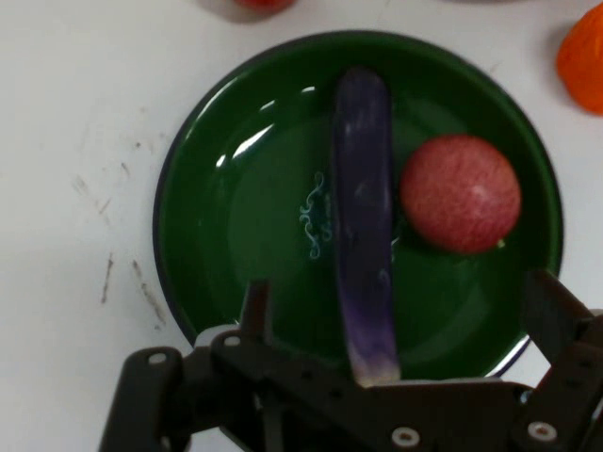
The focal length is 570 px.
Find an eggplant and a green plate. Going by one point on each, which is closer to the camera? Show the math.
Eggplant: at (363, 226), depth ~ 30.2 cm
Green plate: at (236, 206), depth ~ 35.1 cm
Compare the depths: 30.2 < 35.1
Closer to the camera: eggplant
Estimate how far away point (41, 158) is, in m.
0.369
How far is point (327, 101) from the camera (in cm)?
35.7
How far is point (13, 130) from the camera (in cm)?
37.4
